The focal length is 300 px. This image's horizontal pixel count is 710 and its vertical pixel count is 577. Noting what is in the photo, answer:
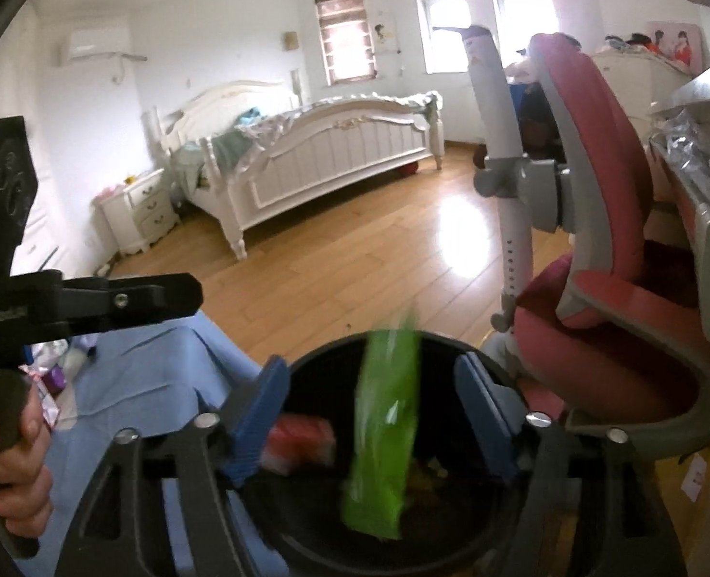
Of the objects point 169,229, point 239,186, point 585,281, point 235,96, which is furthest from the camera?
point 235,96

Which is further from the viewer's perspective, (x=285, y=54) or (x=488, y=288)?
(x=285, y=54)

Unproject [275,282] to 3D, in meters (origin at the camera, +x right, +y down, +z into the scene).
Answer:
(-0.371, -0.027, 1.360)

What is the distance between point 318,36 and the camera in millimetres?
2936

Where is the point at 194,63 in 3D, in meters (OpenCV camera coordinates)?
(-1.919, -2.605, 2.347)

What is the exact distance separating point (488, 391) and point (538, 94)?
8.276ft

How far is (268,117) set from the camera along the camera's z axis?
139.9 cm

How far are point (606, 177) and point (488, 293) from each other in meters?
0.922

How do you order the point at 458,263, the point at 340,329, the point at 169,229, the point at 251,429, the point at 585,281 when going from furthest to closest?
the point at 169,229, the point at 458,263, the point at 340,329, the point at 585,281, the point at 251,429

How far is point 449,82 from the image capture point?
2.772 m

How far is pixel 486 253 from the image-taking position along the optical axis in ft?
4.151

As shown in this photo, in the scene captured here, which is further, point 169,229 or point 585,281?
point 169,229

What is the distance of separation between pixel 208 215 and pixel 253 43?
7.870 ft

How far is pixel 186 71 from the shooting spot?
234.5 cm

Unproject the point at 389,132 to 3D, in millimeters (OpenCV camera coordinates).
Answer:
(248, -1159, 1991)

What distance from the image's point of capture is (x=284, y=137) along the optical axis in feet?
4.847

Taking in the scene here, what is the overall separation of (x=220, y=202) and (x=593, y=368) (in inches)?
62.96

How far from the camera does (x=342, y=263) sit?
1393 mm

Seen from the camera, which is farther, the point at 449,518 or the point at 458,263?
the point at 458,263

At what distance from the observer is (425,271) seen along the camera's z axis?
1.236 metres

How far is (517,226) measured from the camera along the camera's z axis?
0.493 meters

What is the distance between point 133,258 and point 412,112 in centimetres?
268.5

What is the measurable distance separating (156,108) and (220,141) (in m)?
2.220
